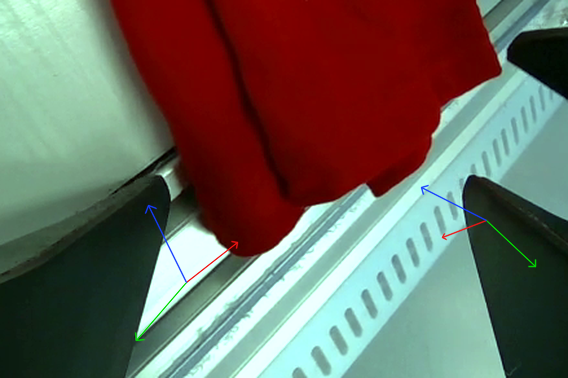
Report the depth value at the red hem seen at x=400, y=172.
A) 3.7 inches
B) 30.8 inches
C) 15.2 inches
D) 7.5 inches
D

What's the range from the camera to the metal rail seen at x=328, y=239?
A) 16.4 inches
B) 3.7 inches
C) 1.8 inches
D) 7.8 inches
D

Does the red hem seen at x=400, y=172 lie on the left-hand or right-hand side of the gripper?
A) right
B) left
A

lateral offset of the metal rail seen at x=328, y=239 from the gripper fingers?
0.2 inches to the right

